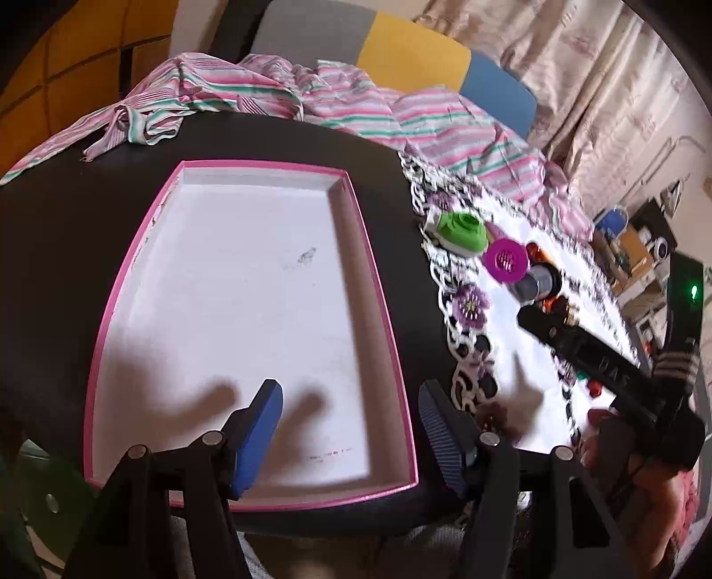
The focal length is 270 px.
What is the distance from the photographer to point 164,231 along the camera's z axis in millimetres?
203

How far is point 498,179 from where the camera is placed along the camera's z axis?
2.008 feet

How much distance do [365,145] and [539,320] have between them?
1.351ft

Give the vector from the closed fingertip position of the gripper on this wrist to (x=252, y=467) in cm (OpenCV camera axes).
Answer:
(-3.2, 1.6, -5.5)

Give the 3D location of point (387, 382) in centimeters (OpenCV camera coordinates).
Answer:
(2.4, 4.6, 17.2)

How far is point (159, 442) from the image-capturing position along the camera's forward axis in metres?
0.123

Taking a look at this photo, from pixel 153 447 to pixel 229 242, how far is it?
174mm

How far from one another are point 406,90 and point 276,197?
82.7 cm

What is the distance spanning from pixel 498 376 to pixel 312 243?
0.216 metres

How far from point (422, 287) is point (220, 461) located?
0.759 ft

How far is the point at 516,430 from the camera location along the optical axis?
20.1 centimetres

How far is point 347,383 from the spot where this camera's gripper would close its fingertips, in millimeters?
55

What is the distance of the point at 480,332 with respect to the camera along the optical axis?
252 mm

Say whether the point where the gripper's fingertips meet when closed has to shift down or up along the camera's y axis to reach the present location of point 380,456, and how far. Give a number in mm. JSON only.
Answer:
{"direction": "down", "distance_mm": 60}

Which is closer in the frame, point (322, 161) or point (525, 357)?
point (525, 357)

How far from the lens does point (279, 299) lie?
0.666ft

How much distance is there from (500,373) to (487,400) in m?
0.035

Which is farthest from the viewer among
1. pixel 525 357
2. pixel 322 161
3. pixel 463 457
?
pixel 322 161

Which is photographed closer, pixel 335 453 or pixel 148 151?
pixel 335 453

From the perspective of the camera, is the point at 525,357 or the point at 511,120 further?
the point at 511,120

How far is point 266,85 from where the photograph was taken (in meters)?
0.413

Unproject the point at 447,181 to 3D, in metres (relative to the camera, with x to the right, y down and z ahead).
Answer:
(0.173, -0.231, 0.424)

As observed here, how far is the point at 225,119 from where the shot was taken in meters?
0.355

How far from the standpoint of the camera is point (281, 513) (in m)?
0.128

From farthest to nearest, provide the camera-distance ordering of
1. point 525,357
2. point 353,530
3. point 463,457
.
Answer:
point 525,357
point 353,530
point 463,457

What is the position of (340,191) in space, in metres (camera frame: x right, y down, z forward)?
(-0.011, -0.130, 0.277)

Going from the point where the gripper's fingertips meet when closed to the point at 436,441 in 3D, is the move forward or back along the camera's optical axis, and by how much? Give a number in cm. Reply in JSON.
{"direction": "back", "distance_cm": 4.0}
